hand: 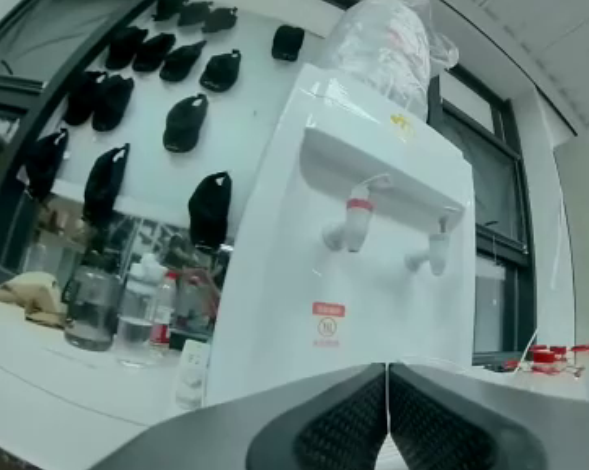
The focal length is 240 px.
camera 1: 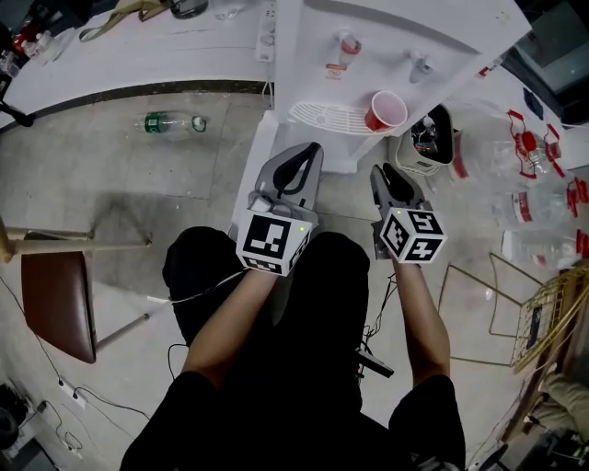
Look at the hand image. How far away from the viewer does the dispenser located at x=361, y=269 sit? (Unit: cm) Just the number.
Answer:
25.3
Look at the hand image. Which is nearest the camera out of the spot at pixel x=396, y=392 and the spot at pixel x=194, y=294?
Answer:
spot at pixel x=396, y=392
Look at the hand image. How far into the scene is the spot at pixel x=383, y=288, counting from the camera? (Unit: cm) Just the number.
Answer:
25.5
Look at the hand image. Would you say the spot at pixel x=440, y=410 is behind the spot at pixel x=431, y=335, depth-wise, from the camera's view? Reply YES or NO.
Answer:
NO.
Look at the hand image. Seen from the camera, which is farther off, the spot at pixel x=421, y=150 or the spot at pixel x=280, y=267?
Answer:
spot at pixel x=421, y=150
